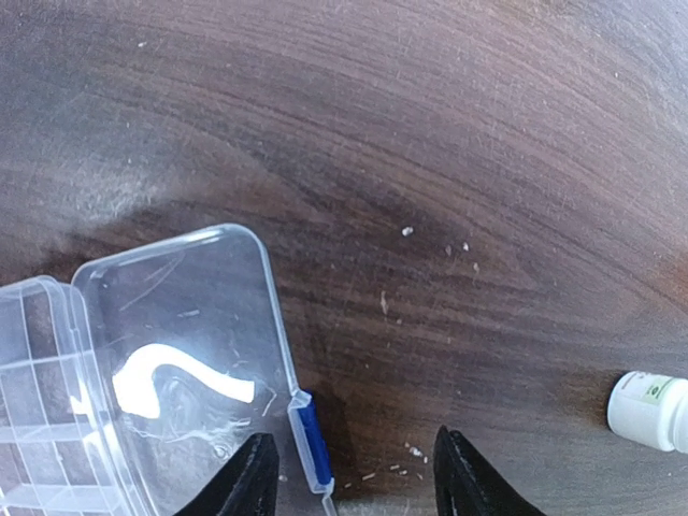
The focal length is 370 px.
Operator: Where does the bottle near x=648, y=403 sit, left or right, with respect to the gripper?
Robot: Right for the bottle near x=648, y=403.
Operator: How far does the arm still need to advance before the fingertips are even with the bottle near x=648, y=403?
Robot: Still 6 millimetres.
